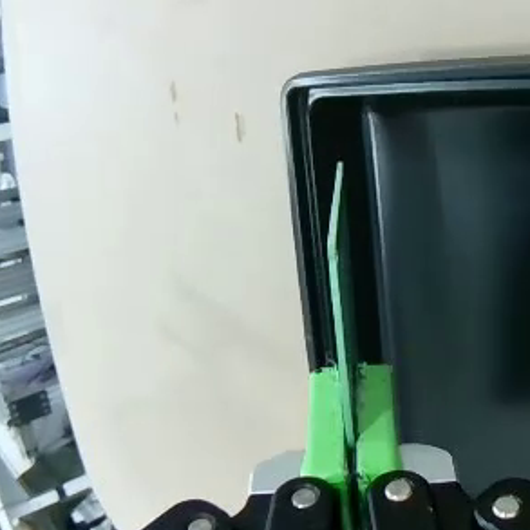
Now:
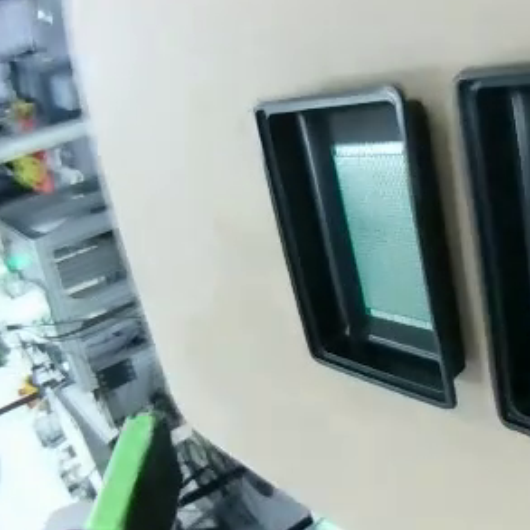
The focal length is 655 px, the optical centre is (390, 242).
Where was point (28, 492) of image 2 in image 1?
out of view
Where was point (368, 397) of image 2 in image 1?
out of view
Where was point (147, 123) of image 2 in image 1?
[78, 116]
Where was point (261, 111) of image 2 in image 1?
[291, 94]
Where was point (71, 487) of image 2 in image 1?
out of view
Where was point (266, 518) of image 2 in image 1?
out of view
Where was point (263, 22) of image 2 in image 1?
out of view
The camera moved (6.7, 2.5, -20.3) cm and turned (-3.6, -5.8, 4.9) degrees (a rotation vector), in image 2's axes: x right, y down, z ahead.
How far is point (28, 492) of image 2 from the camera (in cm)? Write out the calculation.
In image 1: out of view, so can't triangulate
Estimated depth ≈ 201.2 cm
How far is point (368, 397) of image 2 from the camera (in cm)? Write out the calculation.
In image 1: out of view, so can't triangulate
Estimated depth ≈ 49.4 cm
